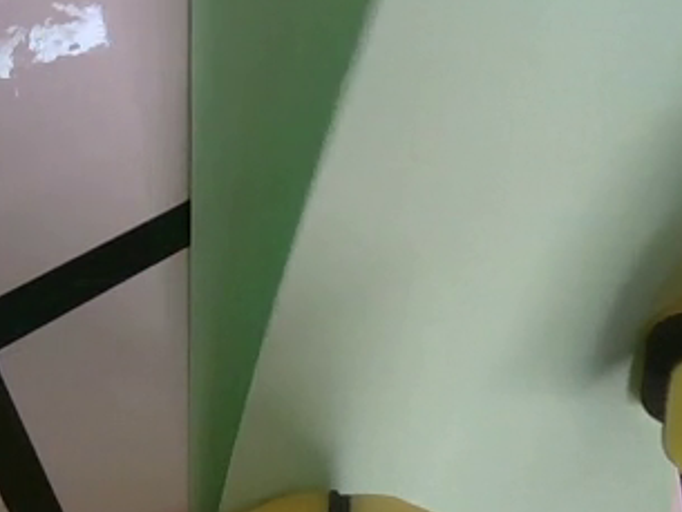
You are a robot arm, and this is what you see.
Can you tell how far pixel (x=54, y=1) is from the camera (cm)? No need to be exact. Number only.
7
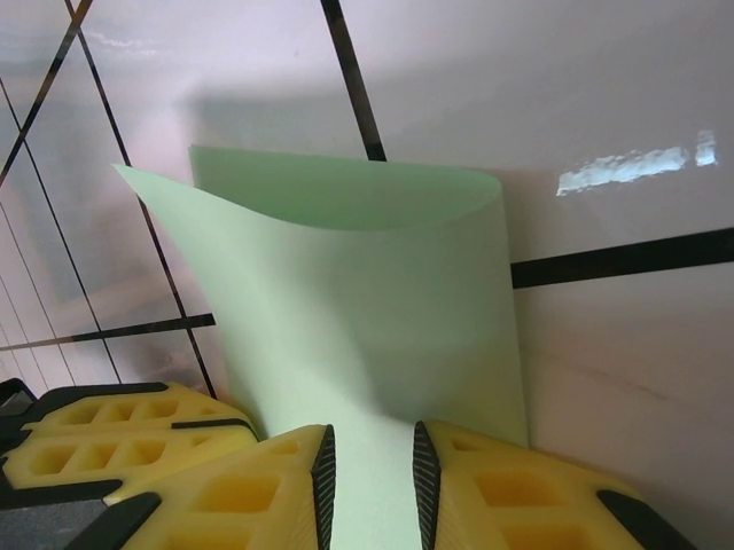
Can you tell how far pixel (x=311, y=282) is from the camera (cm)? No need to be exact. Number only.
10
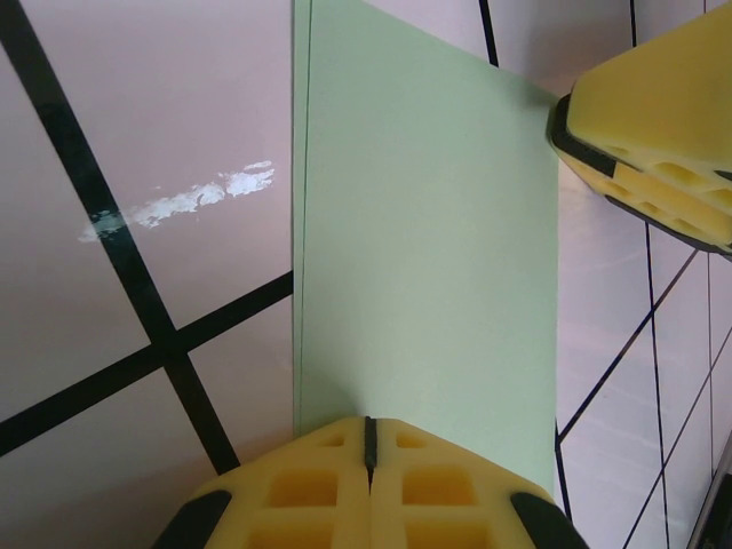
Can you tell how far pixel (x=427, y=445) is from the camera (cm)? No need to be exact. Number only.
8
